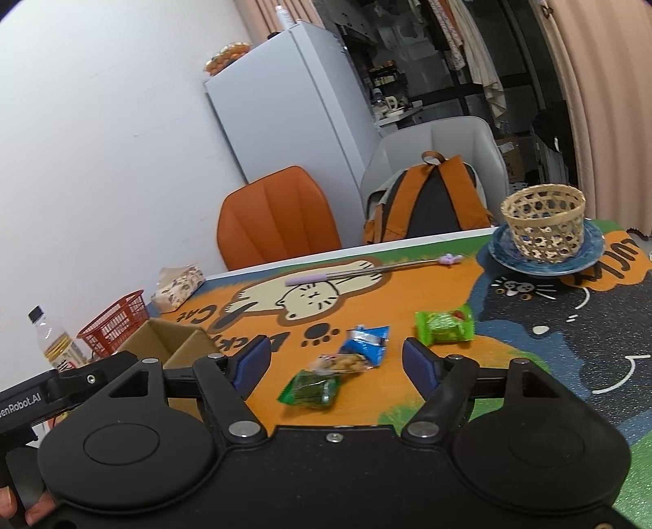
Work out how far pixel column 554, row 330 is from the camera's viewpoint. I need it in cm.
Around 24.1 centimeters.
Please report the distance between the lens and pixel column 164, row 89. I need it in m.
About 0.954 meters from the camera.
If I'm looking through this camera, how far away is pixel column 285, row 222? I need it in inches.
46.9 inches.
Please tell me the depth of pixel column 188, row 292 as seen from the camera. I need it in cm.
Pixel column 188, row 292 sits about 72.4 centimeters away.
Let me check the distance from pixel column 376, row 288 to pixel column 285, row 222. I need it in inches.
That's roughly 32.2 inches.
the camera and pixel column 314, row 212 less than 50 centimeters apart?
No.
